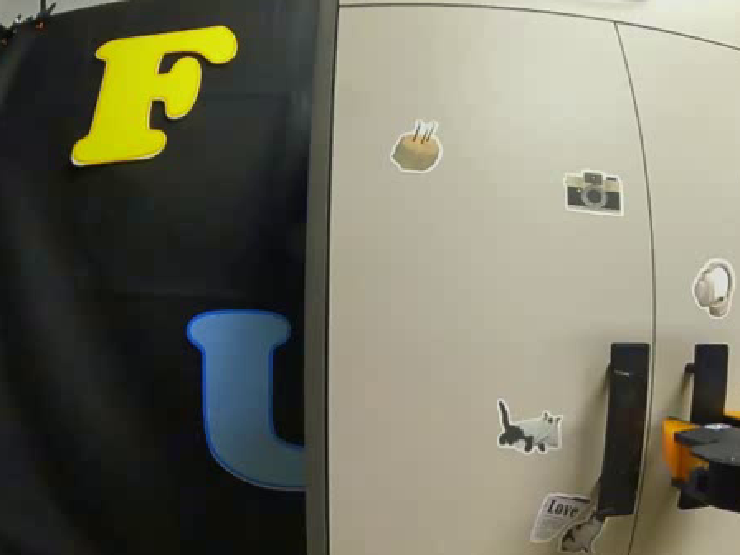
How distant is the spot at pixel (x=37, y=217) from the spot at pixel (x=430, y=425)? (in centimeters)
Approx. 80.7 cm.
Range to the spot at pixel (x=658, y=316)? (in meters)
Approx. 0.383 m.
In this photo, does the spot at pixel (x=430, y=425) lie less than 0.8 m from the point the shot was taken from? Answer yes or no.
Yes.
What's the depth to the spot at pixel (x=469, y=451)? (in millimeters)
Approx. 379 mm.
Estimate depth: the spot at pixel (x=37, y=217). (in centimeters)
Approx. 80.5 cm.
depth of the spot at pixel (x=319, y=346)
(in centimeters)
Approx. 39.4 cm.
